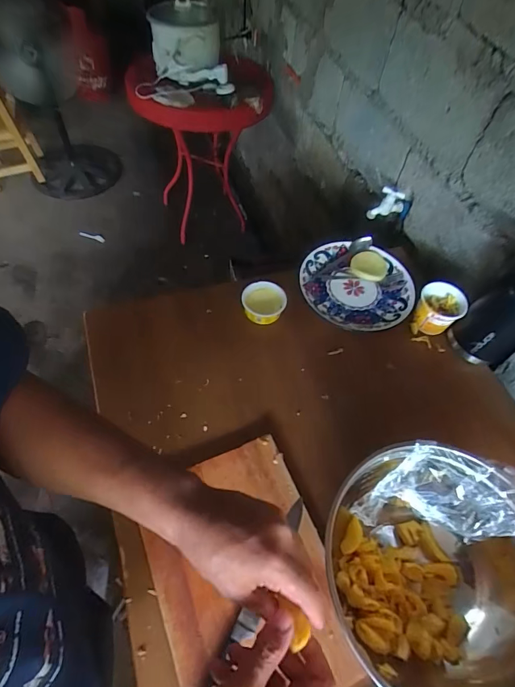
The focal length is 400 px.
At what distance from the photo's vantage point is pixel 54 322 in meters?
1.967

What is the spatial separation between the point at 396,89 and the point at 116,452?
1.182m

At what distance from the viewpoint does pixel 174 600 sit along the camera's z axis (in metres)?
0.568

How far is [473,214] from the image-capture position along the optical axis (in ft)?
2.993

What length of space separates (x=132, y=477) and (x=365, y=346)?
23.89 inches

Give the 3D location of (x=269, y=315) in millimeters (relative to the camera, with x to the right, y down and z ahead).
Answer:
(25, -60, 855)

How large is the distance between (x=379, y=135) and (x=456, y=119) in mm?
285

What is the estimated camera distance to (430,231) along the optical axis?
3.503ft

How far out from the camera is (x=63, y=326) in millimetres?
1935

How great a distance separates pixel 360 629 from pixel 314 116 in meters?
1.784

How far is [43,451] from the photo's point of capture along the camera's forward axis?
36.2 cm

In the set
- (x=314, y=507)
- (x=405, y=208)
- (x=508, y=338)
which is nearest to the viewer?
(x=314, y=507)

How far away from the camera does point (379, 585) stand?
578 millimetres

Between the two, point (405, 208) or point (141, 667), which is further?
point (405, 208)

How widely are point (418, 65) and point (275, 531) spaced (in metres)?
1.104

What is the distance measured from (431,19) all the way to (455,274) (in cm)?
58.0

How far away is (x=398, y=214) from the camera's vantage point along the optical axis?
118.7cm

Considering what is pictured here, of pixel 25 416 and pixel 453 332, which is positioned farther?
pixel 453 332

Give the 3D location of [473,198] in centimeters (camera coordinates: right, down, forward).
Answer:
(49.2, -33.0, 90.1)

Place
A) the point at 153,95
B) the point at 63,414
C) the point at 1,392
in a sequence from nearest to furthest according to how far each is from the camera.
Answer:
the point at 1,392 → the point at 63,414 → the point at 153,95

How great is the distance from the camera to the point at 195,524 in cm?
33.8

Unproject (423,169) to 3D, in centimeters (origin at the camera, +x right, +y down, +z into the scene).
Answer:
(43.2, -45.3, 103.0)
